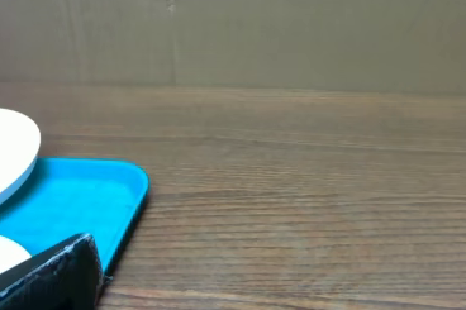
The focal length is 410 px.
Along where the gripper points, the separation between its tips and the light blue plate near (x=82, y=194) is 246 mm.
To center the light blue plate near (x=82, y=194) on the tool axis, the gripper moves 203 mm left and 167 mm down.
